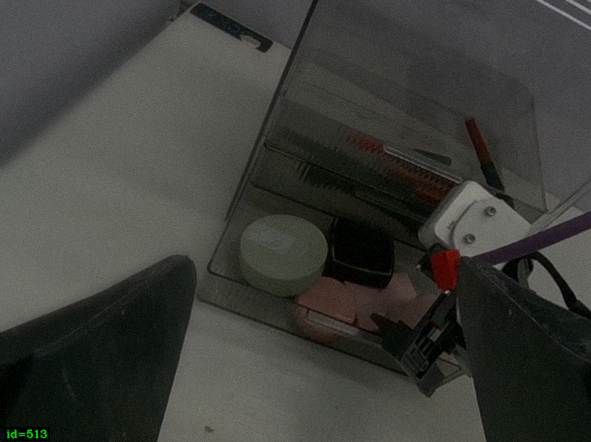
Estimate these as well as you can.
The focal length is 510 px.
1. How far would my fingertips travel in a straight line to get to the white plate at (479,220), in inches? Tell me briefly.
Around 5.9 inches to the white plate at (479,220).
